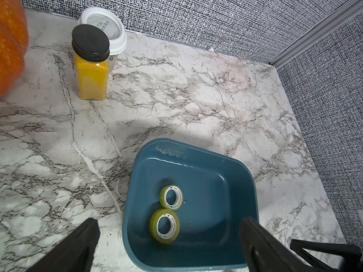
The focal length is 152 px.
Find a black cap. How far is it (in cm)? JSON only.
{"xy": [90, 42], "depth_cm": 18.2}
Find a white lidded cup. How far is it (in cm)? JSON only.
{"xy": [109, 26], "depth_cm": 24.0}
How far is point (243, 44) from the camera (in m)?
0.53
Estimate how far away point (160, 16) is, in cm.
36.7
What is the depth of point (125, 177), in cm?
25.7
